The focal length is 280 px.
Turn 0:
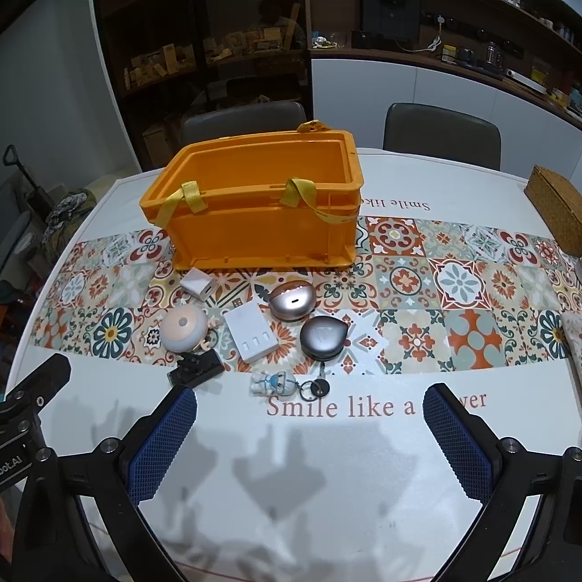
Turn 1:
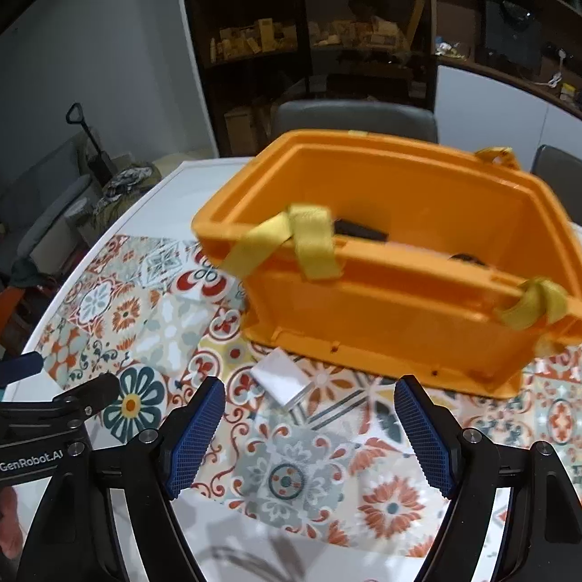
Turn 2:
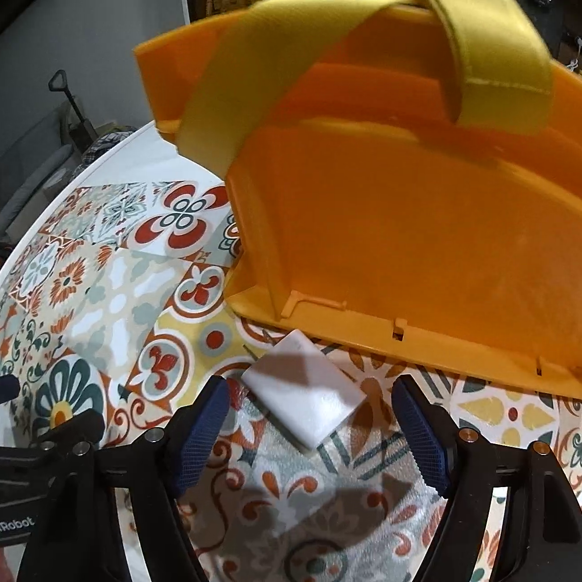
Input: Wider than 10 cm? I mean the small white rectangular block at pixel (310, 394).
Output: No
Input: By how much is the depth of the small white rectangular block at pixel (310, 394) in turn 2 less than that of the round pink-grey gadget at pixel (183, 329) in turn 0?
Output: 21.1 cm
